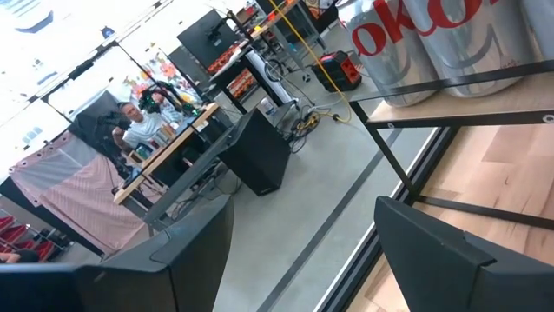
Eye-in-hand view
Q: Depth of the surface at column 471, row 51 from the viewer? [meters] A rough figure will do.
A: The camera is 0.21 m from the surface at column 471, row 51.
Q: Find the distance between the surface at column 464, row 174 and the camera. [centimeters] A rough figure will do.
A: Maybe 36 cm.
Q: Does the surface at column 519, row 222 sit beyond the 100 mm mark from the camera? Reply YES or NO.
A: YES
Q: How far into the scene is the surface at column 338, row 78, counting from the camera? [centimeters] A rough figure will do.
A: Around 291 cm.
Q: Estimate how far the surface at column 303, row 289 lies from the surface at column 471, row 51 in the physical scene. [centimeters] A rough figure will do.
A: The distance is about 151 cm.
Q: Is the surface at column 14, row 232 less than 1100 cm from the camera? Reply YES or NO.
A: YES
